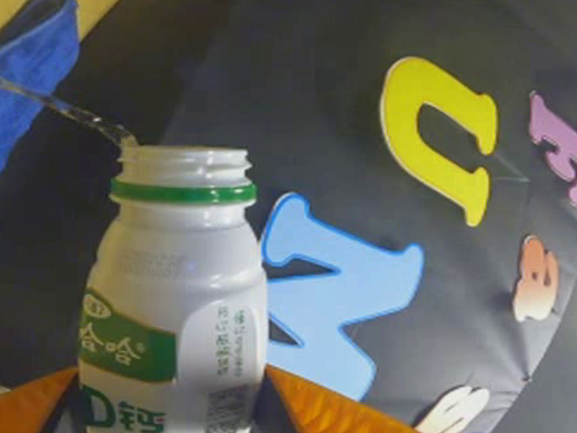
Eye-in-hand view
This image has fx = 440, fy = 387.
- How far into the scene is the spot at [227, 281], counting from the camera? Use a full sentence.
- From the viewpoint of this photo, the spot at [227, 281] is 109 mm away.
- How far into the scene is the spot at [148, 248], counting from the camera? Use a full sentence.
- From the viewpoint of this photo, the spot at [148, 248] is 103 mm away.
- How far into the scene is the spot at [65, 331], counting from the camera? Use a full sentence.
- From the viewpoint of this photo, the spot at [65, 331] is 478 mm away.
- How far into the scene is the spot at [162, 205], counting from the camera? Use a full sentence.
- From the viewpoint of this photo, the spot at [162, 205] is 103 mm away.
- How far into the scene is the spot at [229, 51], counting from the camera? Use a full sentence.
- From the viewpoint of this photo, the spot at [229, 51] is 653 mm away.
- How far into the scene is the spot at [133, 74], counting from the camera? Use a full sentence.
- From the viewpoint of this photo, the spot at [133, 74] is 608 mm away.
